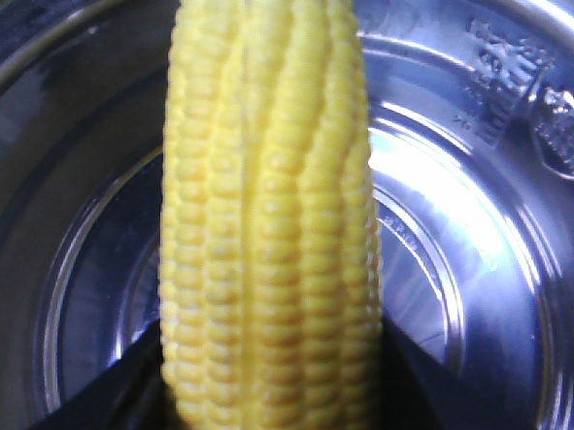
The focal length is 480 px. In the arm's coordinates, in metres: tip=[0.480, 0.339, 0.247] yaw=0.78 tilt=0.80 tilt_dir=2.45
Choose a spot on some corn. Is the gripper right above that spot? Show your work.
Corn: pixel (268, 242)
Spot straight below the gripper: (272, 352)
Gap right in the image ≈ 0.004 m
Gap up in the image ≈ 0.011 m
Image right, in the arm's axes = (cos(yaw), sin(yaw)) = (cos(0.78), sin(0.78)) = (0.711, 0.703)
Image up, in the arm's axes = (-sin(yaw), cos(yaw)) = (-0.703, 0.711)
Move = gap right * image right + gap up * image up = 0.004 * (0.711, 0.703) + 0.011 * (-0.703, 0.711) = (-0.005, 0.011) m
New position = tip + move = (0.480, 0.339) + (-0.005, 0.011) = (0.475, 0.350) m
Length of the move = sqrt((-0.005)^2 + 0.011^2) = 0.012 m
Lined up (within 0.02 m)? 0.012 < 0.02, so yes
